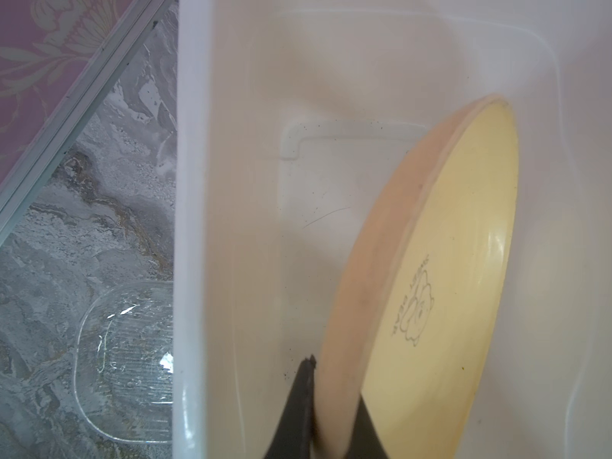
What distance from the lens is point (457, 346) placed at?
17.2 centimetres

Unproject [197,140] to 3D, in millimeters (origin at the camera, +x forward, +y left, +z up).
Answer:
(103, 41, 32)

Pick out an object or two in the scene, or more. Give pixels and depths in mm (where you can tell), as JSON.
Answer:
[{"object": "plate", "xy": [439, 278], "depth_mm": 146}, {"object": "bin", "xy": [240, 158]}]

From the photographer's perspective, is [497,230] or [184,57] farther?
[497,230]

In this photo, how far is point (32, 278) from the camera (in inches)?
11.11

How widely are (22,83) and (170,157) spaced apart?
165 millimetres

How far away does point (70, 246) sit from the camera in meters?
0.283

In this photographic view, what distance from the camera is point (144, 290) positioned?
0.927 feet

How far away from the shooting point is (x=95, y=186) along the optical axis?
0.283 metres

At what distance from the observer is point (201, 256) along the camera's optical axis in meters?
0.105

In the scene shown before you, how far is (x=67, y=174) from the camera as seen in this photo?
0.283 meters

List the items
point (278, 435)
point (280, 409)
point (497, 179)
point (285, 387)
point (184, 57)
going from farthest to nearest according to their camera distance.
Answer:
point (285, 387)
point (280, 409)
point (497, 179)
point (184, 57)
point (278, 435)

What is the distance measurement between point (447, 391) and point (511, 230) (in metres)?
0.110

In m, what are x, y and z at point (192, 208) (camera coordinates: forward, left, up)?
(0.104, 0.044, 0.008)

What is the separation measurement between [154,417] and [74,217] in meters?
0.209

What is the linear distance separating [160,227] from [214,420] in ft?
0.726

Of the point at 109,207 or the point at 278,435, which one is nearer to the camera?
the point at 278,435

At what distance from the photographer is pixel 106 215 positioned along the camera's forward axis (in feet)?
0.928
